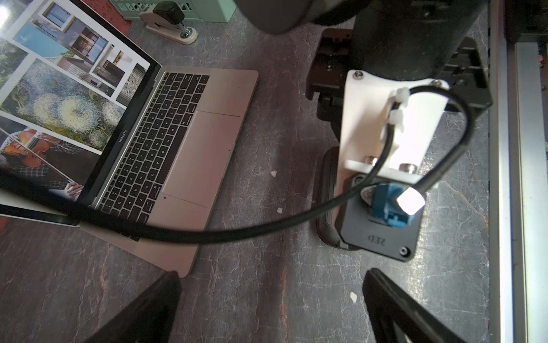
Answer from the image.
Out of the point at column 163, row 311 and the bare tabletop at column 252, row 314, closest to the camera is the point at column 163, row 311.
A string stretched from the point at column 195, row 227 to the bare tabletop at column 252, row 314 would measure 12.1 centimetres.
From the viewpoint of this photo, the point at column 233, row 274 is 23.5 centimetres away.
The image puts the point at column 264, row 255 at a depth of 23.4 centimetres.
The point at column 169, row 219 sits 27.1 centimetres from the camera.
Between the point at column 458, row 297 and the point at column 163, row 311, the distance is 25.0 centimetres.
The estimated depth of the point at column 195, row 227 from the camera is 25.8 centimetres.
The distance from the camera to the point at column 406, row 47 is 9.6 centimetres.
